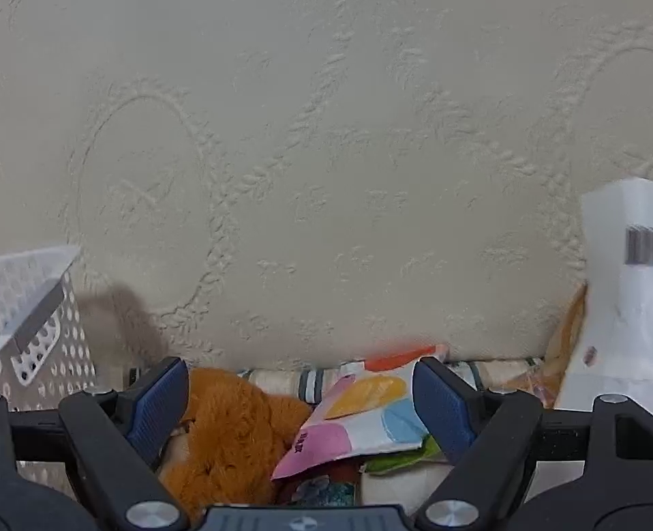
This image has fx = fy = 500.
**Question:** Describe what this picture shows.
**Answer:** An open black gripper with blue pads faces a fuzzy orange-brown item, a colourful packet and other objects, with a white perforated basket at the left and an embossed off-white wall behind.

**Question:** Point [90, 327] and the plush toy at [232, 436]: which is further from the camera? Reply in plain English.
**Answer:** Point [90, 327] is the more distant one.

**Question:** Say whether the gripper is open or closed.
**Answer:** It is open.

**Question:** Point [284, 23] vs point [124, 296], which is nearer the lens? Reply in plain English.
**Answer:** Going with point [284, 23].

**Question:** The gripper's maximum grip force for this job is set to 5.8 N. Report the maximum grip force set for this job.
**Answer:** 5.8 N

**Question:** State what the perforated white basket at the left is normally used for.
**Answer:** It is normally used for holding and storing household items.

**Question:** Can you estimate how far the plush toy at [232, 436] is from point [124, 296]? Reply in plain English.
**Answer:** Estimated: 174 mm.

